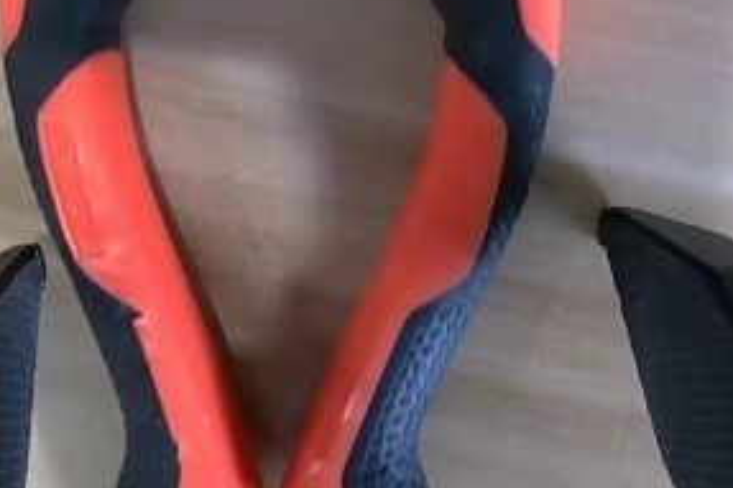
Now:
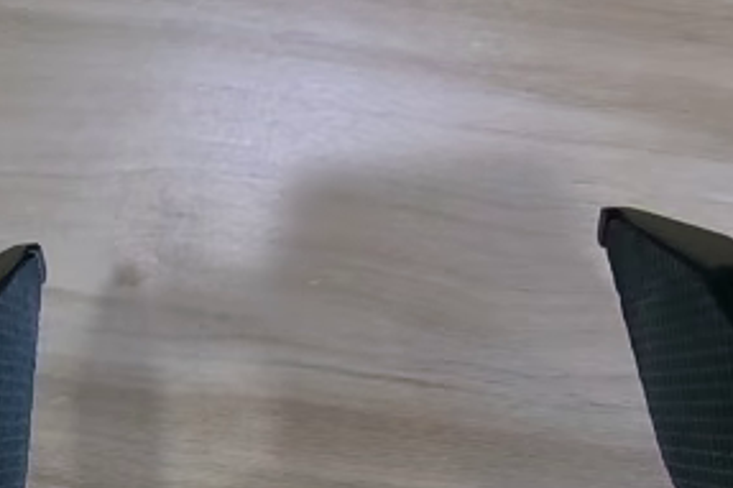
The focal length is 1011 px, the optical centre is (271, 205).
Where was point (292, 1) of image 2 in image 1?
out of view
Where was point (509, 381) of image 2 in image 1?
out of view
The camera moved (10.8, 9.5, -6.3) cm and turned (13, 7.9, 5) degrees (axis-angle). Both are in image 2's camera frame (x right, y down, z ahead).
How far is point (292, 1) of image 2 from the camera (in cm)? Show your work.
In image 1: out of view, so can't triangulate
Estimated depth ≈ 18.6 cm
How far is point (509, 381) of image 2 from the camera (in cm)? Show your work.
In image 1: out of view, so can't triangulate
Estimated depth ≈ 17.9 cm
